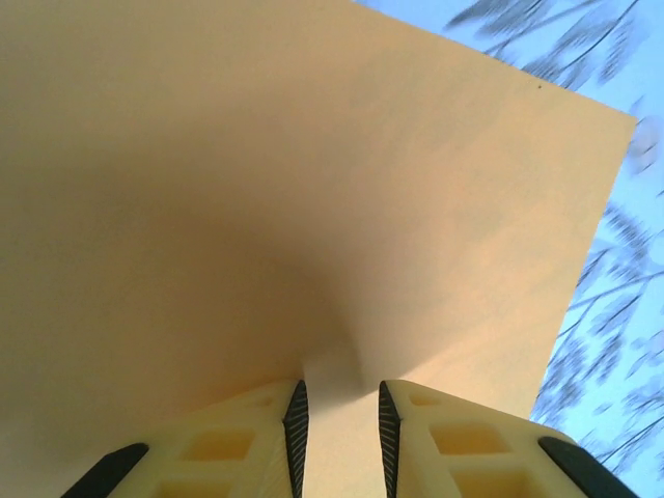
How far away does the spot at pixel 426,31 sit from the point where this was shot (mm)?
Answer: 81 millimeters
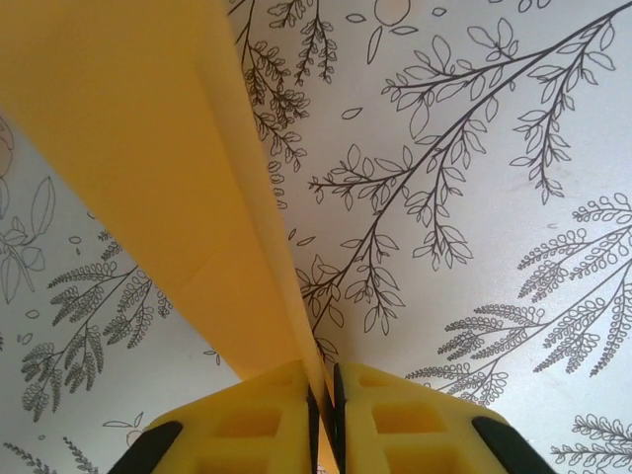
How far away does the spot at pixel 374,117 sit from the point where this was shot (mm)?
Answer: 103 millimeters
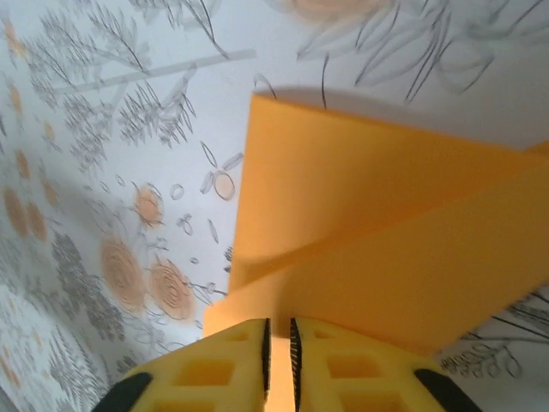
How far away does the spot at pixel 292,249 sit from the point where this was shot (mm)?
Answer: 97 millimeters
